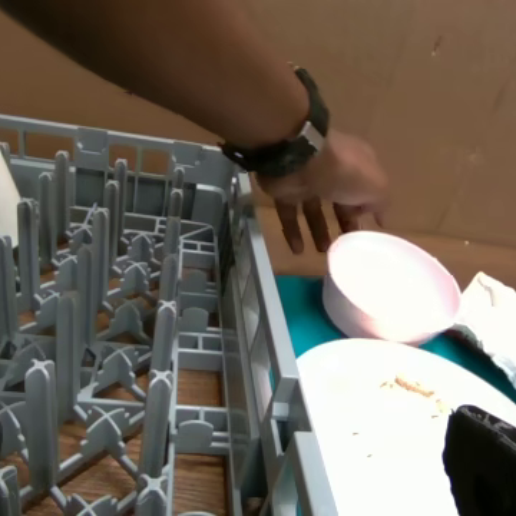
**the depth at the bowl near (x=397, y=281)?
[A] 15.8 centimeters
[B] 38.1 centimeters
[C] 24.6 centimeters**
B

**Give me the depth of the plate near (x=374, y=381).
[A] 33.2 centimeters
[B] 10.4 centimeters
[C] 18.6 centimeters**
A

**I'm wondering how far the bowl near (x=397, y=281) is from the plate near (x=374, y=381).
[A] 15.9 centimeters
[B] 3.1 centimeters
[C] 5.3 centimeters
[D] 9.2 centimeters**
D

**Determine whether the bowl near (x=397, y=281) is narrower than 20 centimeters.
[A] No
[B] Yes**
B

